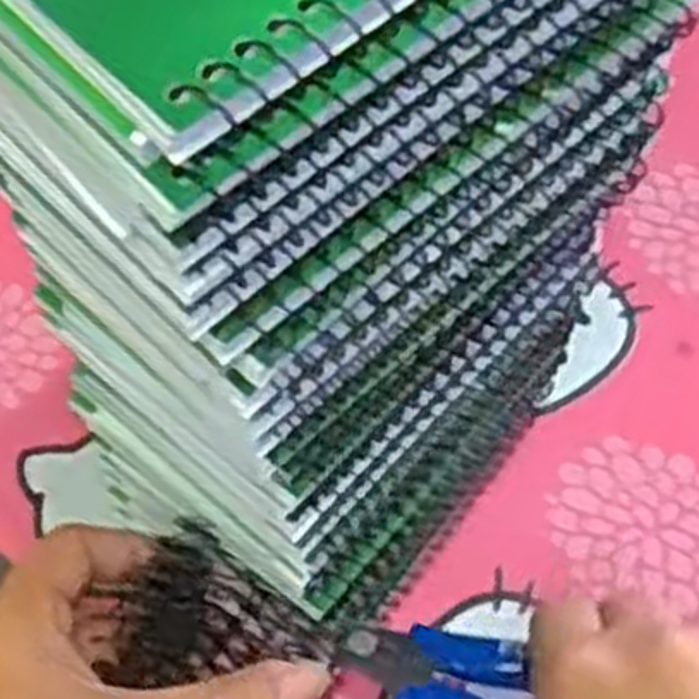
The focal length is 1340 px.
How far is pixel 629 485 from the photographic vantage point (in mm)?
477

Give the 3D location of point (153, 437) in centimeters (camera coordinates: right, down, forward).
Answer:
(-5.5, 2.4, 36.9)

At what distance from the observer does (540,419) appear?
486 millimetres

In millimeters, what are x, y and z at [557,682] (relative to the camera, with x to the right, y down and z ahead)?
(50, 81, 335)

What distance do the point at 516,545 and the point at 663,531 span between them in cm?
5.1

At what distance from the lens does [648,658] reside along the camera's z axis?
0.330 m

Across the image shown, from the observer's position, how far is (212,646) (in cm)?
38.9

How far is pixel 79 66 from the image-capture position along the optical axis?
20.1 centimetres

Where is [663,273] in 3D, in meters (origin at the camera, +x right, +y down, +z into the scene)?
(0.119, -0.029, 0.525)

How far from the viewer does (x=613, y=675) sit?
0.330 m

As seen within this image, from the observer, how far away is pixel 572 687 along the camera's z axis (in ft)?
1.092

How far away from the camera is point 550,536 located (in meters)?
0.464

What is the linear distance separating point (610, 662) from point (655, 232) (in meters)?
0.244

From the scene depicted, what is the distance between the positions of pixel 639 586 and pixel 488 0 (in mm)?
279

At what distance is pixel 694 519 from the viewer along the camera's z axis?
0.471 meters
